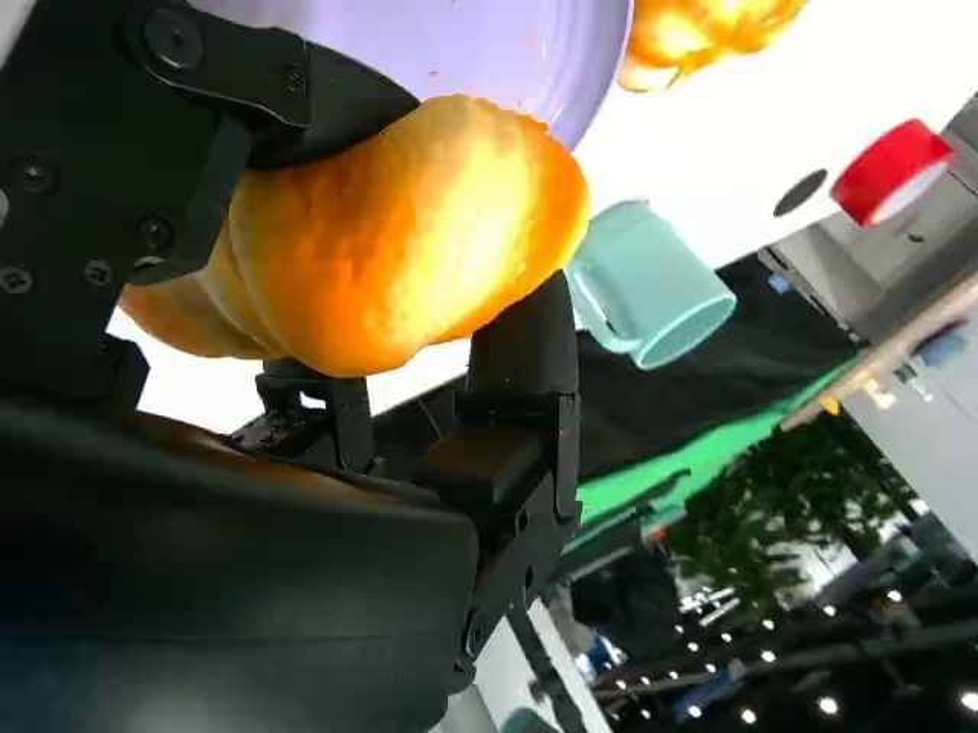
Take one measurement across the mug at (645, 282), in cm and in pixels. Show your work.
Physical span ≈ 8.3 cm
Opposite edges: (592, 332), (685, 246)
Span in pixels = √((685 - 592)² + (332 - 246)²) = 127 px
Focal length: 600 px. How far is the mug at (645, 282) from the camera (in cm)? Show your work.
Distance = focal length × physical span / span in pixels = 600 × 8.3 / 127 = 39.2 cm
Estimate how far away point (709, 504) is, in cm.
388.9
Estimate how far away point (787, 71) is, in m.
0.365
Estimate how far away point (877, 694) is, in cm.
367.9
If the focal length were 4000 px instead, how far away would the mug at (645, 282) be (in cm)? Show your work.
Distance = focal length × physical span / span in pixels = 4000 × 8.3 / 127 = 261.4 cm
